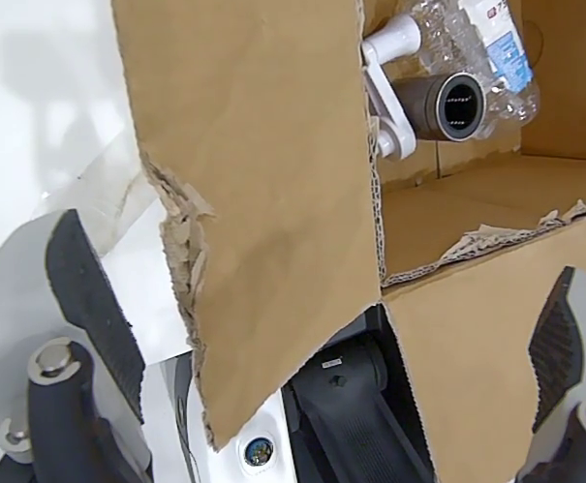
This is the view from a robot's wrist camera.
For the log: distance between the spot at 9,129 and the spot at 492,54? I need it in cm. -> Best guess: 35.5 centimetres.
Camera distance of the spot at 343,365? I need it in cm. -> The depth is 92.7 centimetres.
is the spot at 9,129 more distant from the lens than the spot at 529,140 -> no
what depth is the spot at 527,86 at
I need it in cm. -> Roughly 38.6 centimetres.
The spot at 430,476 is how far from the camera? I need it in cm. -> Depth: 83.8 centimetres.
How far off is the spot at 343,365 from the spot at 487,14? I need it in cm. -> They're about 71.6 centimetres apart.
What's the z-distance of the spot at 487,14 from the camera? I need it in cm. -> Approximately 35.5 centimetres.
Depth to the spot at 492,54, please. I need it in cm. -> I'd say 36.4 centimetres.
